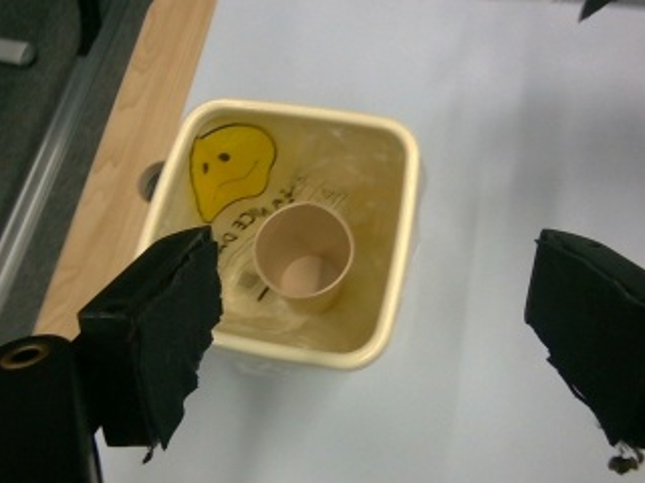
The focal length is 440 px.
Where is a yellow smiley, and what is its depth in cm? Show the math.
Position in the image: (232, 153)
Edges: (192, 185), (273, 144)
Apparent size = √((273 - 192)² + (185 - 144)²) = 91 px
True size ≈ 6.5 cm
Depth = focal length × true size / apparent size = 440 × 6.5 / 91 = 31.4 cm
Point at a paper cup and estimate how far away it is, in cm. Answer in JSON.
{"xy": [305, 238], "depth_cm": 36.6}
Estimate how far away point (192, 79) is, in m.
0.480
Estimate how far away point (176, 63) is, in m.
0.513
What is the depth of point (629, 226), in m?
0.385
